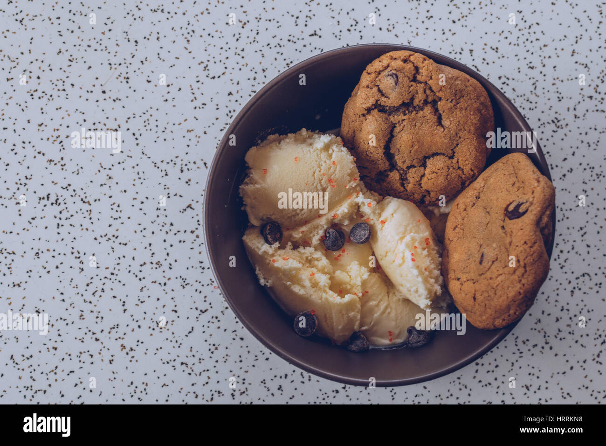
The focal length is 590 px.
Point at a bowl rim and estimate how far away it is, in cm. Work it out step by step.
Pixel: (212, 177)
Opposite edges: (338, 380), (379, 43)
Size in pixels = √((379 - 338)² + (380 - 43)²) = 339 px
Real size ≈ 14.4 cm
Depth = focal length × real size / size in pixels = 590 × 14.4 / 339 = 25.1 cm
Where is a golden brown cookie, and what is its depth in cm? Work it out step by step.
Pixel: (499, 242)
Opposite edges: (480, 328), (518, 153)
Size in pixels = √((518 - 480)² + (328 - 153)²) = 179 px
Real size ≈ 7.3 cm
Depth = focal length × real size / size in pixels = 590 × 7.3 / 179 = 24.1 cm
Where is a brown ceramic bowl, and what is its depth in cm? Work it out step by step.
Pixel: (232, 221)
Opposite edges: (296, 66), (359, 383)
Size in pixels = √((359 - 296)² + (383 - 66)²) = 323 px
Real size ≈ 14.2 cm
Depth = focal length × real size / size in pixels = 590 × 14.2 / 323 = 25.9 cm
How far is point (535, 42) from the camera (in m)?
0.305
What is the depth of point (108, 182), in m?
0.304
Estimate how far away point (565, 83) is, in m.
0.304
